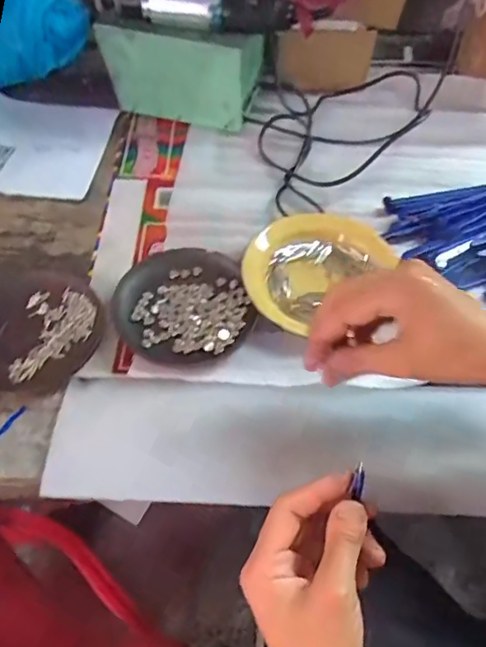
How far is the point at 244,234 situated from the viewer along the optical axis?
47.8 centimetres

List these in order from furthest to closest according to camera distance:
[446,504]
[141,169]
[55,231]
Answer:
[141,169] > [55,231] > [446,504]

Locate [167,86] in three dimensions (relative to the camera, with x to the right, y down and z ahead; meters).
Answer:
(-0.078, -0.248, 0.526)

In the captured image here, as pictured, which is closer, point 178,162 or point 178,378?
point 178,378

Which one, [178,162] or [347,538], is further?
[178,162]

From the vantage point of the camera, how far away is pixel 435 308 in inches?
10.88

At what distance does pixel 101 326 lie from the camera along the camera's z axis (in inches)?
15.93

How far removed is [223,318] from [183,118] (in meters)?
0.270

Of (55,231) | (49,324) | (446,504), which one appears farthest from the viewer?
(55,231)

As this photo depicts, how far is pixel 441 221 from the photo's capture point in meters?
0.469

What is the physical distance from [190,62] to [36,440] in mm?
378

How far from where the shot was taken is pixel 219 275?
1.422 ft

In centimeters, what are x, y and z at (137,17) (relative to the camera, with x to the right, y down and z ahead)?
(-10.1, -29.4, 48.5)

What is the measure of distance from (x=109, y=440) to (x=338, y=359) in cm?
17.4

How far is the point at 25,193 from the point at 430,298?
41.1 cm

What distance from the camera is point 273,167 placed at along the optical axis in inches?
20.46

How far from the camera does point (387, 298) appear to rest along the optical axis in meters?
0.285

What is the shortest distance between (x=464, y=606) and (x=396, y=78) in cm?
52.8

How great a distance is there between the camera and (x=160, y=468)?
13.89 inches

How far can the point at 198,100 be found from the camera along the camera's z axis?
531 mm

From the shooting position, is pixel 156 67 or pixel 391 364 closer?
pixel 391 364

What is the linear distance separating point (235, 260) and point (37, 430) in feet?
0.681

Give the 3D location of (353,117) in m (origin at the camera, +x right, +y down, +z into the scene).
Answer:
(0.121, -0.225, 0.546)
